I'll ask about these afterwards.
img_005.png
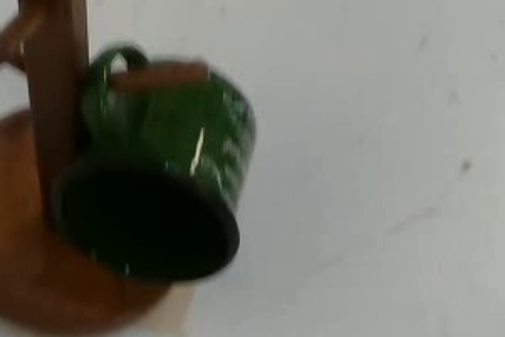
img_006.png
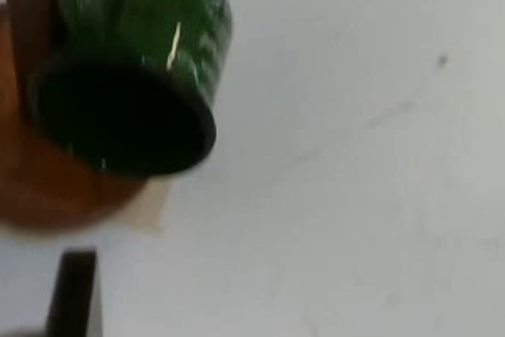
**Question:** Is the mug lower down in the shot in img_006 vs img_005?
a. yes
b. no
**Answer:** b.

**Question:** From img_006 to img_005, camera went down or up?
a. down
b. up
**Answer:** b.

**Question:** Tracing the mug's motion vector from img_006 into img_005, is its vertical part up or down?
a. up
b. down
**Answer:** b.

